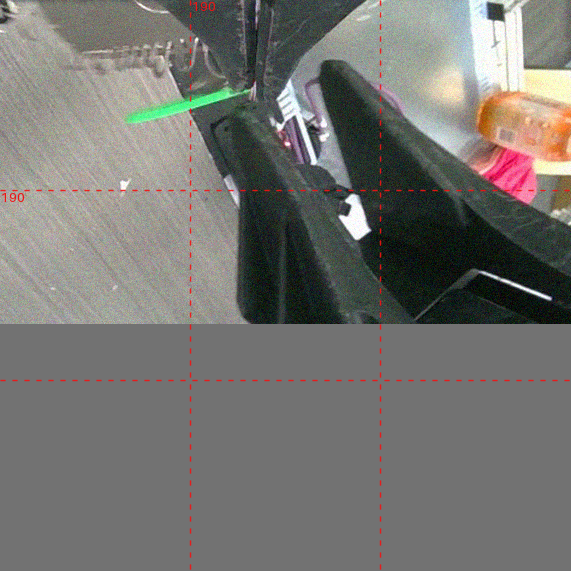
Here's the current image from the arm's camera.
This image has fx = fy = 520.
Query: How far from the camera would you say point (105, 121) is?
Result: 0.491 m
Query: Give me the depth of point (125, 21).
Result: 0.470 m
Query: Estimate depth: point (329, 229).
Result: 0.157 m
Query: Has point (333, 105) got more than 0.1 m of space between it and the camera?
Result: yes
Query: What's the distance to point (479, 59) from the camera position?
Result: 0.849 m
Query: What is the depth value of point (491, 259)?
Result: 0.176 m
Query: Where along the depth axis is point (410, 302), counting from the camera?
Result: 0.185 m
